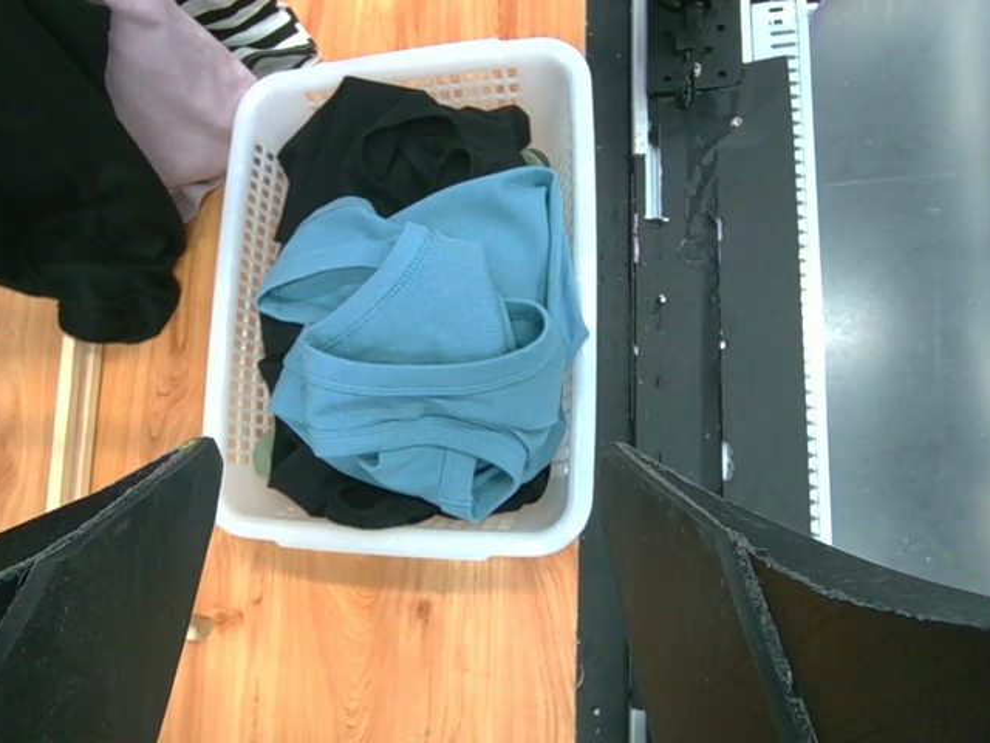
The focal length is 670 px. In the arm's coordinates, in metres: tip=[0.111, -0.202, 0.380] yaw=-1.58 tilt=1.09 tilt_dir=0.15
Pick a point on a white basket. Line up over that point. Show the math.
White basket: pixel (491, 73)
Going straight down, the gripper lands at: (543, 491)
Offset right in the image ≈ -0.027 m
Offset up in the image ≈ 0.294 m
Image right, in the arm's axes = (cos(yaw), sin(yaw)) = (cos(-1.58), sin(-1.58)) = (-0.009, -1.000)
Image up, in the arm's axes = (-sin(yaw), cos(yaw)) = (1.000, -0.009)
Move = offset right × image right + offset up × image up = -0.027 × (-0.009, -1.000) + 0.294 × (1.000, -0.009) = (0.294, 0.024) m
New position = tip + move = (0.111, -0.202) + (0.294, 0.024) = (0.405, -0.178) m
Length of the move = √(0.294² + 0.024²) = 0.295 m
Lined up already (within 0.02 m)? 0.295 ≥ 0.02, so no
